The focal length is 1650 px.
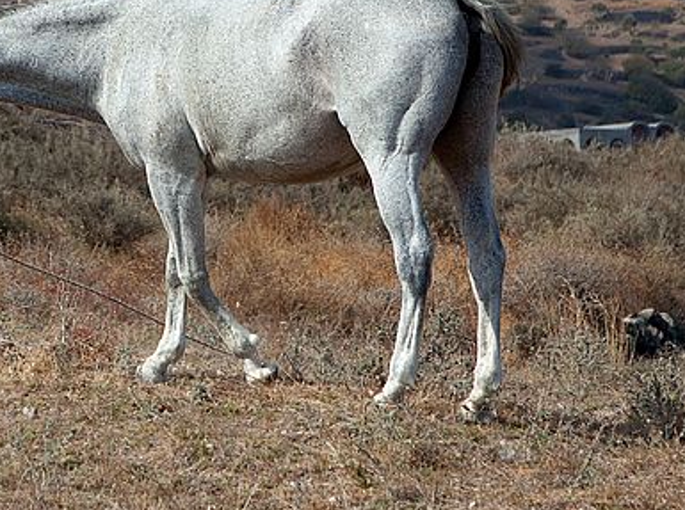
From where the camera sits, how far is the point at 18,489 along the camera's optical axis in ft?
21.0

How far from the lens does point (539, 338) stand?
12.9 meters

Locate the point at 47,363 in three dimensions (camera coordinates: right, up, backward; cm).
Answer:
(-148, -54, -823)

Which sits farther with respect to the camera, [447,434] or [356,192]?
[356,192]

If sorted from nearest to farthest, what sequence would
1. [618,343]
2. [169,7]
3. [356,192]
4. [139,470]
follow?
[139,470]
[169,7]
[618,343]
[356,192]

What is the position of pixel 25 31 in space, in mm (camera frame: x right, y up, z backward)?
(-1645, 1163, -8472)

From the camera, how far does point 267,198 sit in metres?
17.2

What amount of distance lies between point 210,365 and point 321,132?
198 cm

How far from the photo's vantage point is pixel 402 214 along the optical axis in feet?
24.0

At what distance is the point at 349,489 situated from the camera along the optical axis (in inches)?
255

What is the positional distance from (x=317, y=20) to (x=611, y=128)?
35.5 m

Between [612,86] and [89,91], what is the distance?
63571 mm

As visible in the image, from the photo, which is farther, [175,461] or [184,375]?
[184,375]

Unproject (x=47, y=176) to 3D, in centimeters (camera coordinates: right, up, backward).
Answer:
(-300, 79, -1665)

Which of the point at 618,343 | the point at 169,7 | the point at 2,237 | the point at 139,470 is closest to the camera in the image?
the point at 139,470

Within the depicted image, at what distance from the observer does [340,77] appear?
7.40m

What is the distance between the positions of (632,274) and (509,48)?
8.65m

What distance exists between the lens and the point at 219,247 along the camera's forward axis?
14.8 meters

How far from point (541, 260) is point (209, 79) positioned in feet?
26.6

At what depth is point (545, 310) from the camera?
13.6m

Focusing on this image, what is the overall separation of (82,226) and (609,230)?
542cm

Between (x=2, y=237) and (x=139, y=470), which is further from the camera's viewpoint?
(x=2, y=237)

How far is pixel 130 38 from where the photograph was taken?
323 inches
